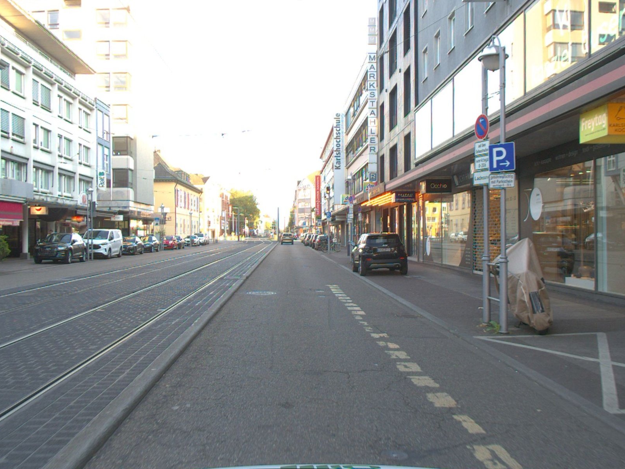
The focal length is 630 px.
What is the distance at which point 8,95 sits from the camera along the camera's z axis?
122 feet

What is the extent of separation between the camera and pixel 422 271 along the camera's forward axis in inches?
963

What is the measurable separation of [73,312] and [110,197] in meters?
57.0

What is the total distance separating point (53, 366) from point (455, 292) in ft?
37.6

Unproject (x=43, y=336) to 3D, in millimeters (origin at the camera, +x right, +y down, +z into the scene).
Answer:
(-3907, 1405, 9060)

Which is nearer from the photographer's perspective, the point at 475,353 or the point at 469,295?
the point at 475,353

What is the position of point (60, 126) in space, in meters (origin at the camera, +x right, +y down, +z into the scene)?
(-18.53, -7.57, 45.95)

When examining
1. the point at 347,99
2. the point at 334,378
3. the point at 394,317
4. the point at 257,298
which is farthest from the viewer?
the point at 347,99

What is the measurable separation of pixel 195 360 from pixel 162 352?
1.41 ft

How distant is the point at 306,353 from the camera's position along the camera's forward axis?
810 cm

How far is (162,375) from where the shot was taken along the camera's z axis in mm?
6628

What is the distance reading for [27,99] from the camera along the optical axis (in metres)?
39.7

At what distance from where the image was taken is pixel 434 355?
27.0 ft

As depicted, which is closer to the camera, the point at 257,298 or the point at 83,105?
the point at 257,298

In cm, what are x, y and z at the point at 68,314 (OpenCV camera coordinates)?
(-444, 138, 1135)

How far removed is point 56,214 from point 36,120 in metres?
6.22

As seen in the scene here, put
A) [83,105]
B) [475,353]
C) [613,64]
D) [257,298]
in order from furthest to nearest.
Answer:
1. [83,105]
2. [257,298]
3. [613,64]
4. [475,353]

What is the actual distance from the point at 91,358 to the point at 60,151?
42.8 meters

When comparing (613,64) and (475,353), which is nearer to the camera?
(475,353)

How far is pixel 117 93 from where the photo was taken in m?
65.9

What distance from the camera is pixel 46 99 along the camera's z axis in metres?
43.4

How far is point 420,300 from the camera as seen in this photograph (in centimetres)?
1468

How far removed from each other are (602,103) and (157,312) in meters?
8.52
